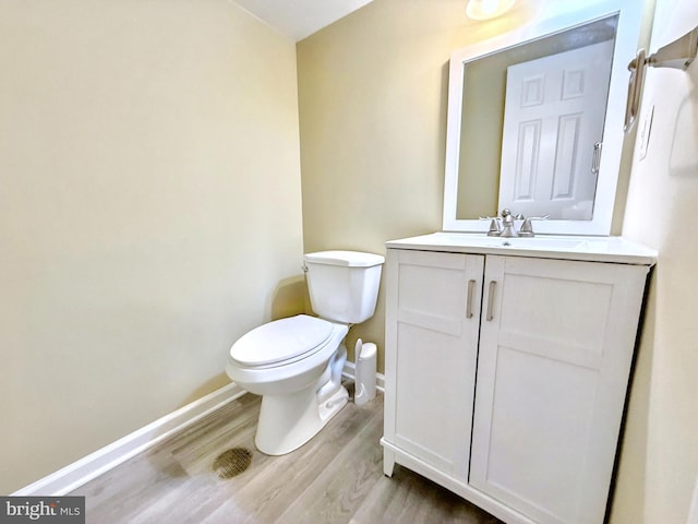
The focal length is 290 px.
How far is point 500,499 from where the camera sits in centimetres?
90

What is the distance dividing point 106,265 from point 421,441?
54.5 inches

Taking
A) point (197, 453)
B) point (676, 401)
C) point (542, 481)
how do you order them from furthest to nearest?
point (197, 453) → point (542, 481) → point (676, 401)

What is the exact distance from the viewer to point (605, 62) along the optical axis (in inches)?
38.9

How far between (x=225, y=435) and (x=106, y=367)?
60 cm

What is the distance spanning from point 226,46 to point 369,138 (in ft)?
2.72

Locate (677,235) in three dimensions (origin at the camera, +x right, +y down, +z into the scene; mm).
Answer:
(625, -51, 547)

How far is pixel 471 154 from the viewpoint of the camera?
128cm

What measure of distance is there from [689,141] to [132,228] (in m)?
1.67

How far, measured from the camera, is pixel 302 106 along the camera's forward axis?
1.79m

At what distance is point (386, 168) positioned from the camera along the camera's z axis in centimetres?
151

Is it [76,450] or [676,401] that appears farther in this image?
[76,450]

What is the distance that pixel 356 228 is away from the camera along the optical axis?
1674mm

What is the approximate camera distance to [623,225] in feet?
3.31

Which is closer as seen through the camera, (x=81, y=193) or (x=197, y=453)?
(x=81, y=193)

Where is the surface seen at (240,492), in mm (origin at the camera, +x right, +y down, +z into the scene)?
(-414, 879, 1096)

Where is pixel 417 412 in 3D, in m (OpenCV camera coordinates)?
(0.25, 0.54, 1.04)

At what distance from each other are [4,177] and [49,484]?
109cm

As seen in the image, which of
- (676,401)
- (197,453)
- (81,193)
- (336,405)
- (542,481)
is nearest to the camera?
(676,401)

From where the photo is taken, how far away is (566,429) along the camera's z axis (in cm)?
77

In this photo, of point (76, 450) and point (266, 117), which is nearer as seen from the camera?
point (76, 450)

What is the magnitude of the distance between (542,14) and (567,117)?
1.26 feet

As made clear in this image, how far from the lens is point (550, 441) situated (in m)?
0.80
